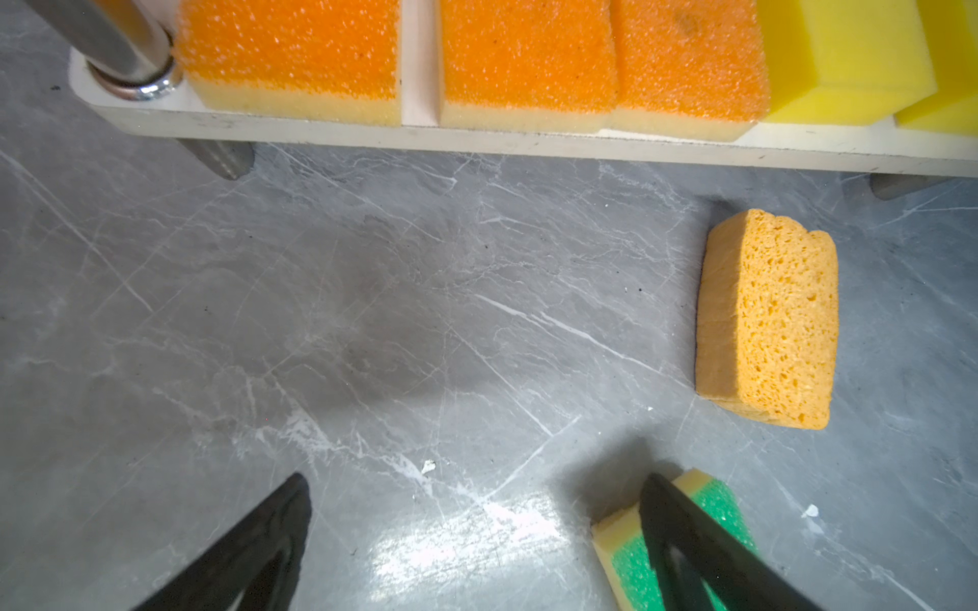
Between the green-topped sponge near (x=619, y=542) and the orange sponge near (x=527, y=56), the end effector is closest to the green-topped sponge.
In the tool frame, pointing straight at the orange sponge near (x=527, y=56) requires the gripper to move up.
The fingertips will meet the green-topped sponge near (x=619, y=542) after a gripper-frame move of 0.07 m right, 0.08 m down and 0.03 m forward.
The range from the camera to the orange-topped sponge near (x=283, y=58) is 0.11 m.
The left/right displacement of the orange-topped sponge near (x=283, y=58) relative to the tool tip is 0.06 m left.
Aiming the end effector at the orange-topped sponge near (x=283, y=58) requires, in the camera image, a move up.
